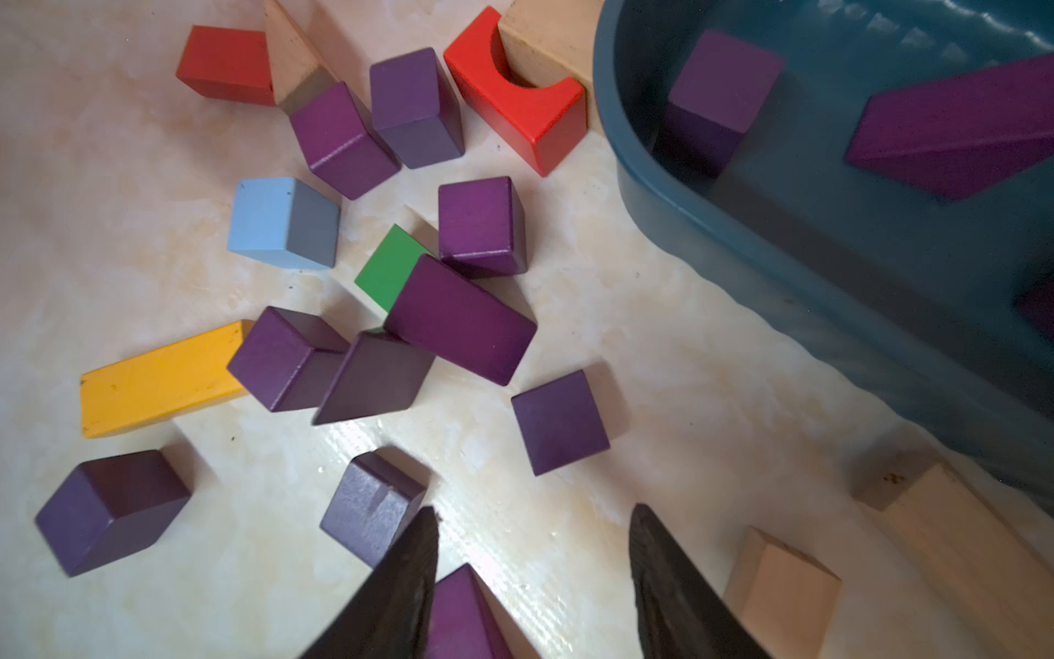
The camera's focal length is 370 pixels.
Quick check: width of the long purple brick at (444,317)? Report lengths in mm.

29 mm

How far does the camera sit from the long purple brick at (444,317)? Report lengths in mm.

136 mm

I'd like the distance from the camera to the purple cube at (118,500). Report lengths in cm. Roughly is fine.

15 cm

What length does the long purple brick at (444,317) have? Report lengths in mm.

56 mm

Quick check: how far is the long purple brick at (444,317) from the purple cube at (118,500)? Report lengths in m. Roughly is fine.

0.16 m

